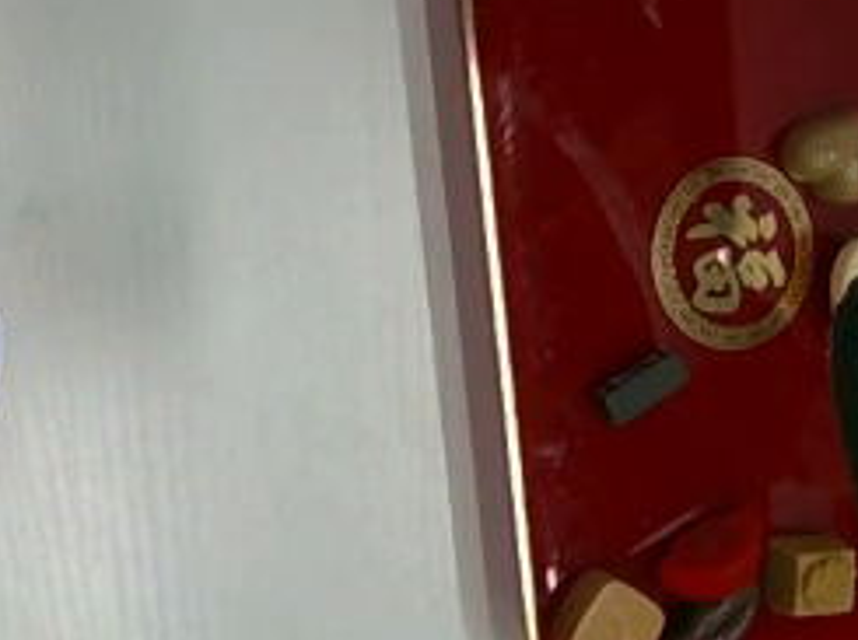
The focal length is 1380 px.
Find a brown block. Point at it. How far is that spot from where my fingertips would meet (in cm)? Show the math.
Where the fingertips would meet: pixel (410, 316), depth ≈ 14.9 cm
Brown block: pixel (807, 568), depth ≈ 38.9 cm
Ahead = object depth - fingertip depth = 38.9 - 14.9 = 24.0 cm
Right of the fingertips ≈ 10.7 cm
Down from the fingertips ≈ 10.1 cm
Distance = √(ahead² + right² + down²) = √(24.0² + 10.7² + 10.1²) = 28.2 cm
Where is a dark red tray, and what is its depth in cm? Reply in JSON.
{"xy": [660, 8], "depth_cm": 38.6}
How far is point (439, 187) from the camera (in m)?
0.363
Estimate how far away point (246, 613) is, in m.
0.343
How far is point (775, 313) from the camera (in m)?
0.401
